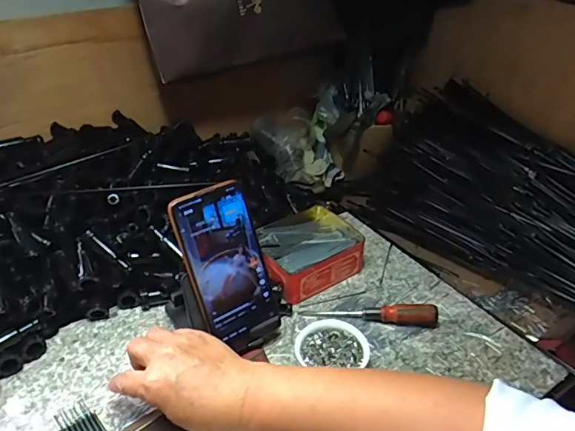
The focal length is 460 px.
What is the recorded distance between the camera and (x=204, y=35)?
0.617 metres

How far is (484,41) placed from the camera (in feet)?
2.635

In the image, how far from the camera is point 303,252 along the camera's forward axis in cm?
58.6

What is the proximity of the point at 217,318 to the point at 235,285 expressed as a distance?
0.037 metres

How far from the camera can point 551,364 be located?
479 millimetres

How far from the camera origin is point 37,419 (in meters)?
0.429

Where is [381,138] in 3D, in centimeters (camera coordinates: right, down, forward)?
(15.5, -12.7, 76.4)

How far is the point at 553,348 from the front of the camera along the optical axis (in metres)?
0.499

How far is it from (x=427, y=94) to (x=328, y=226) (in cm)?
34.9

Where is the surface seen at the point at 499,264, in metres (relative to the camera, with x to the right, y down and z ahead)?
(0.279, 0.064, 0.608)

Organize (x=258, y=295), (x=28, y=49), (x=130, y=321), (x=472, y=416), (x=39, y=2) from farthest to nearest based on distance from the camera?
(x=39, y=2), (x=28, y=49), (x=130, y=321), (x=258, y=295), (x=472, y=416)

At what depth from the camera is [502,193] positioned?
629mm

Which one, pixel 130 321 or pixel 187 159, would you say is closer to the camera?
pixel 130 321

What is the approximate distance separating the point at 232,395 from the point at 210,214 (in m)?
0.166

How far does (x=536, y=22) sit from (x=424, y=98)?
0.200 metres

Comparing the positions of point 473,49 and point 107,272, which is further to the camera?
point 473,49

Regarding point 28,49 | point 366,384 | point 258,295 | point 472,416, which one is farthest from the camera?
point 28,49

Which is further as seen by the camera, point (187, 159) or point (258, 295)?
point (187, 159)

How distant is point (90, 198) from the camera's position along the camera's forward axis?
56.6cm

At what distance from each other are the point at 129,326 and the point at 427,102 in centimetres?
61.0

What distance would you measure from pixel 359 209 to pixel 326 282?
218 millimetres

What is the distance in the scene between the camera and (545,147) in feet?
2.175

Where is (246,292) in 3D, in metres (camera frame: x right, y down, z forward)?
(-0.042, 0.079, 0.469)
